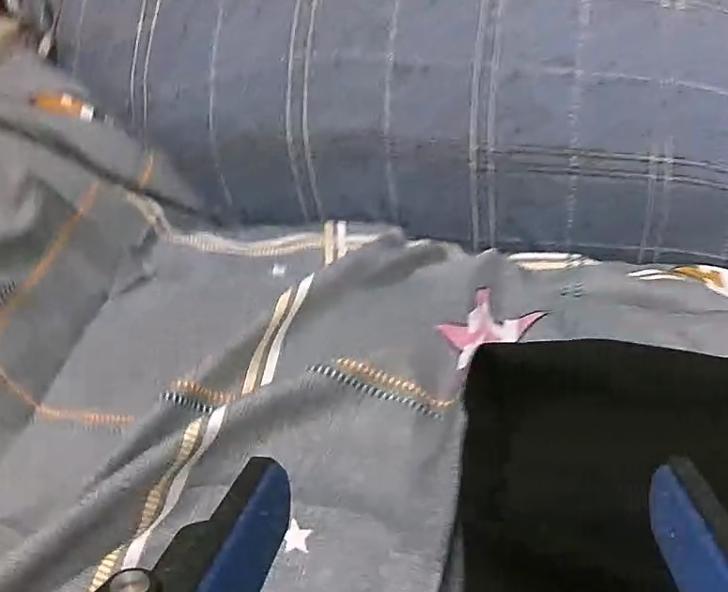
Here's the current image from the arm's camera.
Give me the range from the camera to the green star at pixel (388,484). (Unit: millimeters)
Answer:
Green star not found.
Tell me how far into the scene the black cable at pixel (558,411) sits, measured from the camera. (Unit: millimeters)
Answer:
Black cable not visible.
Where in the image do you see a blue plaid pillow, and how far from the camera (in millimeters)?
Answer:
(522,27), 433 mm
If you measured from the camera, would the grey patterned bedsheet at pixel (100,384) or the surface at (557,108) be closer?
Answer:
The grey patterned bedsheet at pixel (100,384).
